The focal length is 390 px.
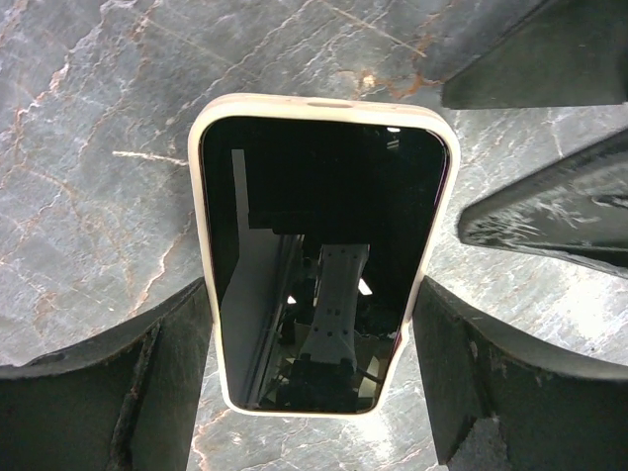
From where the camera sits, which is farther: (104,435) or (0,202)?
(0,202)

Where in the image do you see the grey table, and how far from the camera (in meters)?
(86, 145), 0.165 meters

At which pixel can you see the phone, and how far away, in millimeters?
(323, 225), 123 millimeters

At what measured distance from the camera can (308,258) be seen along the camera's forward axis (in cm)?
13.0

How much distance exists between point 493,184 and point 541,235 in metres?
0.101

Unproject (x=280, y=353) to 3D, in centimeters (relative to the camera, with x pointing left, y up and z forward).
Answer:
(1.3, -4.7, 15.5)

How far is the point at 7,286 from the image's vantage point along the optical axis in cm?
18.1

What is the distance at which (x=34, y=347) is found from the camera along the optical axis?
19.5 centimetres

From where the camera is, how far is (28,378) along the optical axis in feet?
0.176

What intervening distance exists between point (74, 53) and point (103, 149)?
0.123 ft

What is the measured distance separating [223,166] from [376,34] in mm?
104

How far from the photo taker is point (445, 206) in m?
0.116

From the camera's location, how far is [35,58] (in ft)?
0.493

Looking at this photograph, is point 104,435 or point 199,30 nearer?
point 104,435

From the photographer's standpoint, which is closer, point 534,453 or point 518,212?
point 534,453

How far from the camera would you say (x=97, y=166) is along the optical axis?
0.168 meters

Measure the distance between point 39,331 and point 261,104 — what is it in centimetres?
17.5

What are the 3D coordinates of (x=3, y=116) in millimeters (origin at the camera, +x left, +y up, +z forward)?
(124, 48, 156)

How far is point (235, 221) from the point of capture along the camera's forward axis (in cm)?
12.1
